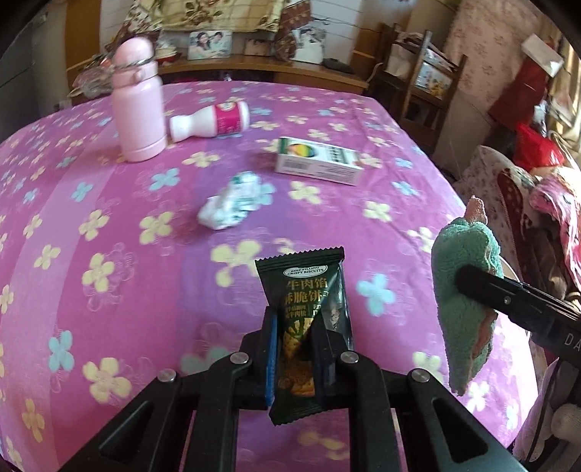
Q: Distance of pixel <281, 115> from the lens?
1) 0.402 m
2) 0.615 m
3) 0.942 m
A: 1) 0.402 m
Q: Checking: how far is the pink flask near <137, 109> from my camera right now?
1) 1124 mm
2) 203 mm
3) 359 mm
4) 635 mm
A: 2) 203 mm
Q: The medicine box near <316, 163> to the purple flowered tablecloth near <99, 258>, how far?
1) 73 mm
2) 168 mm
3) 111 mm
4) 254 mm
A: 4) 254 mm
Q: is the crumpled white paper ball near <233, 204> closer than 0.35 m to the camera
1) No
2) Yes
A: 2) Yes
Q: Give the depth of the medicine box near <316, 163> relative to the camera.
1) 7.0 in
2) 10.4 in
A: 2) 10.4 in
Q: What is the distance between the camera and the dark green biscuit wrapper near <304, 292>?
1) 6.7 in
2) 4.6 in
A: 2) 4.6 in
